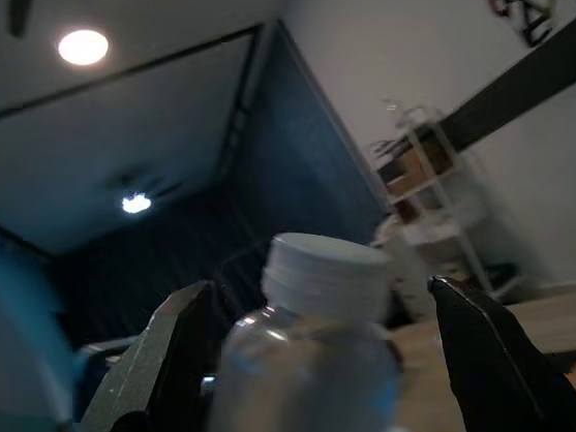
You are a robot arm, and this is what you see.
Q1. does pixel (190, 305) exceed 60 mm in distance from the camera
Reply YES or NO.
A1. YES

Q2. I want to know how far pixel (463, 390) is from the camera.
A2. around 90 mm

Q3. What depth does the camera see pixel (139, 369) at?
A3. around 71 mm

